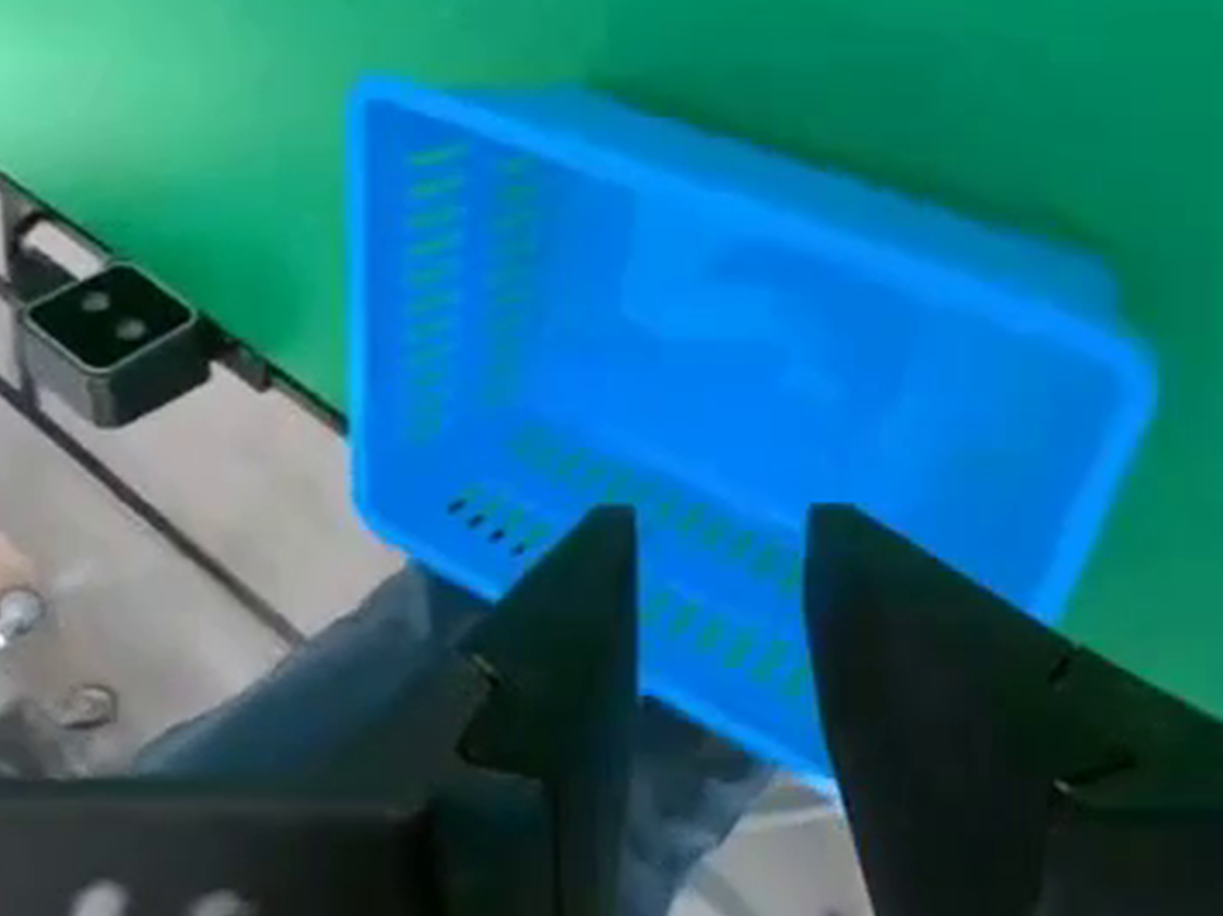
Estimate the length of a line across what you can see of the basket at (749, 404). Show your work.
True size ≈ 15.5 cm
Opposite edges: (350, 322), (1081, 558)
Size in pixels = sqrt((1081 - 350)^2 + (558 - 322)^2) = 768 px
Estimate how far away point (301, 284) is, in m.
0.351
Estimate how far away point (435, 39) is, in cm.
28.1
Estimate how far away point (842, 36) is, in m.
0.222
